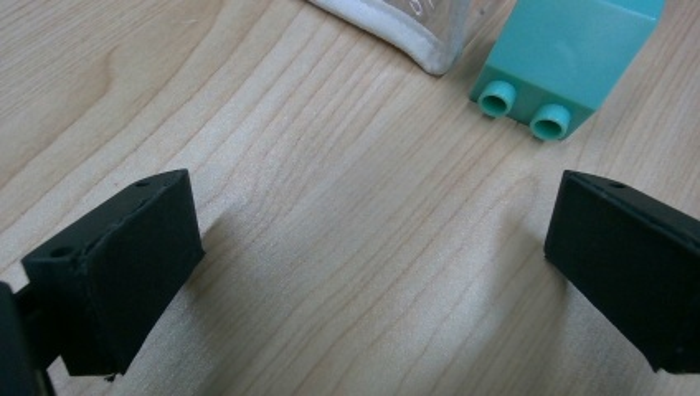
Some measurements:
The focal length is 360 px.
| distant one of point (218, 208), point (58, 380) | Point (218, 208) |
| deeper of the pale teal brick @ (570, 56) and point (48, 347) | The pale teal brick @ (570, 56) |
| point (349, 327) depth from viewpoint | 9 centimetres |
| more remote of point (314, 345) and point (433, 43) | Point (433, 43) |
